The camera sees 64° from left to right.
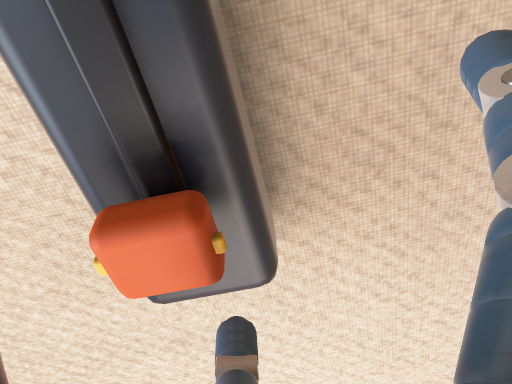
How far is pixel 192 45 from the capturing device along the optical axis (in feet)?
0.537

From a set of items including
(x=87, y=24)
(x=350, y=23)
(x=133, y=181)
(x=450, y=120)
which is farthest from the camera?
(x=450, y=120)

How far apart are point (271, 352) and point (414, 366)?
164mm

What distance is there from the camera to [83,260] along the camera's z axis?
329 mm

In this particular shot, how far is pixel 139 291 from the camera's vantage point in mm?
185

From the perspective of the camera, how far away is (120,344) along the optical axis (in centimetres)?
40.0

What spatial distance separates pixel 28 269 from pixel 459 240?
35.4 centimetres

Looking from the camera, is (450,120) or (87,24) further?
(450,120)

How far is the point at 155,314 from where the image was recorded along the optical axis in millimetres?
374

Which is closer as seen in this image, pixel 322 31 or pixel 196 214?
pixel 196 214

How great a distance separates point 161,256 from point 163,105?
0.065 metres

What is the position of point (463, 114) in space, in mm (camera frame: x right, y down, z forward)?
(135, -51, 265)

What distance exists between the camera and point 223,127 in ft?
0.613

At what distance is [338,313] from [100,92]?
30.4cm

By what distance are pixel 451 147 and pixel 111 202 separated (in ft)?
0.734

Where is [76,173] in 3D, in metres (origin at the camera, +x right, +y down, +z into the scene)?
(-0.088, -0.009, 0.198)

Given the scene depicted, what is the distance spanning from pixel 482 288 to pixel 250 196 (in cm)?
15.7

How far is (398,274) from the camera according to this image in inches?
14.04

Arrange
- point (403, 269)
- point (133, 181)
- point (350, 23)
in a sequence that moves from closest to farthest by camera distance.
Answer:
point (133, 181) < point (350, 23) < point (403, 269)

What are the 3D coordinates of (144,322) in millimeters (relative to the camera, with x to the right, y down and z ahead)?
(-104, 122, 381)

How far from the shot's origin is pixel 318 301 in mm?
374

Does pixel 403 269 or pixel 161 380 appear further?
pixel 161 380

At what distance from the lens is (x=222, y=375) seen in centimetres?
15.3
